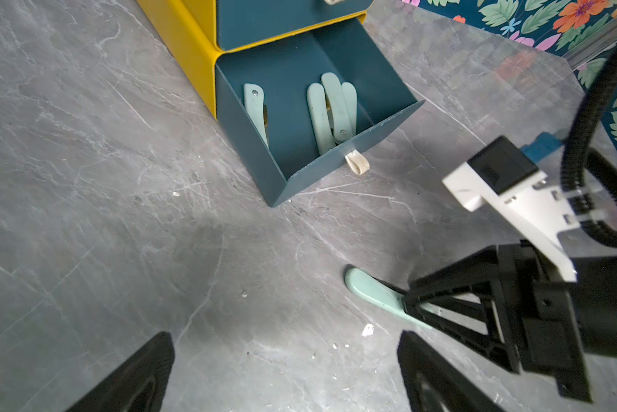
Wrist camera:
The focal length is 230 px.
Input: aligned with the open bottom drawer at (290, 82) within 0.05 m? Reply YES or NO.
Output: NO
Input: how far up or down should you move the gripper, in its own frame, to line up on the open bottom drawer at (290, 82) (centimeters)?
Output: 9.0 cm up
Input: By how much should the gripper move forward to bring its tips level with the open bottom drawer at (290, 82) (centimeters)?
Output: 26.0 cm
